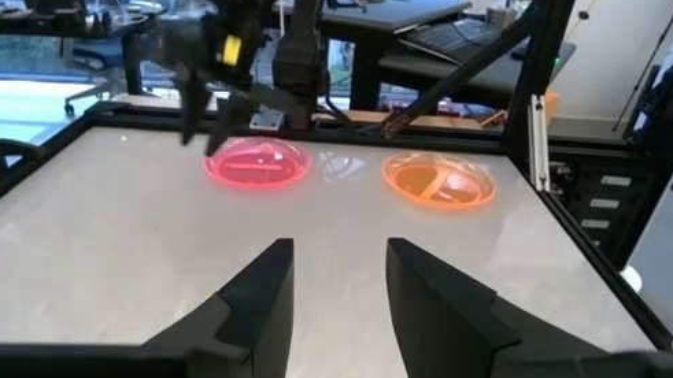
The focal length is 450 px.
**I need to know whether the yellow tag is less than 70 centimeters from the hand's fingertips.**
yes

